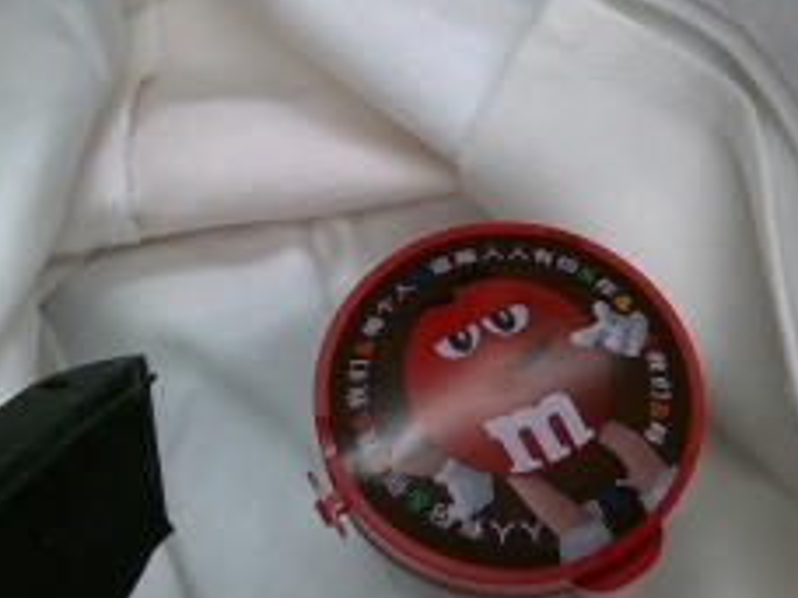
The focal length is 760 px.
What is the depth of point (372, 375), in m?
0.124
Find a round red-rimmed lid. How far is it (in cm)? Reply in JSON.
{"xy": [509, 386], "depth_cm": 12.2}
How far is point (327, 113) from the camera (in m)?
0.207
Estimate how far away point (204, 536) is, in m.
0.200
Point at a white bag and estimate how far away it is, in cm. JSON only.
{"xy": [68, 169], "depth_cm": 18.0}
